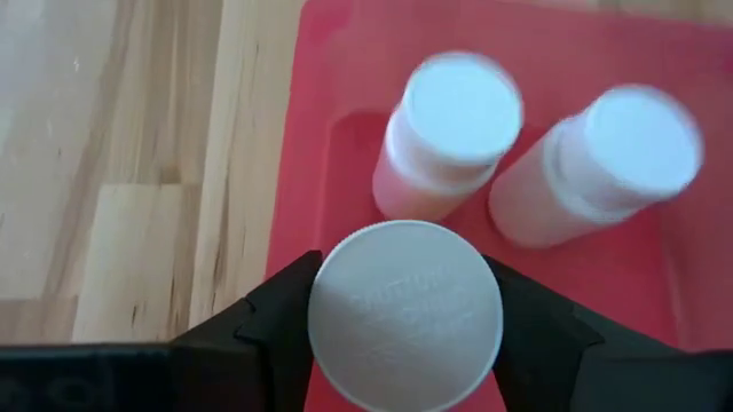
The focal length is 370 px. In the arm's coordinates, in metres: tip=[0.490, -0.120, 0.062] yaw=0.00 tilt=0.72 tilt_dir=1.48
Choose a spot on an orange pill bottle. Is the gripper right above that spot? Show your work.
Orange pill bottle: pixel (407, 313)
Where the gripper would land: (403, 273)
Error right in the image ≈ -0.004 m
Error up in the image ≈ -0.014 m
Image right, in the arm's axes = (cos(yaw), sin(yaw)) = (cos(0.00), sin(0.00)) = (1.000, 0.000)
Image up, in the arm's axes = (-sin(yaw), cos(yaw)) = (0.000, 1.000)
Move = error right × image right + error up × image up = -0.004 × (1.000, 0.000) + (-0.014) × (0.000, 1.000) = (-0.004, -0.014) m
Goal = tip + move = (0.490, -0.120) + (-0.004, -0.014) = (0.486, -0.134) m
Length of the move = √((-0.004)² + (-0.014)²) = 0.015 m
Lined up (within 0.02 m)? 0.015 < 0.02, so yes
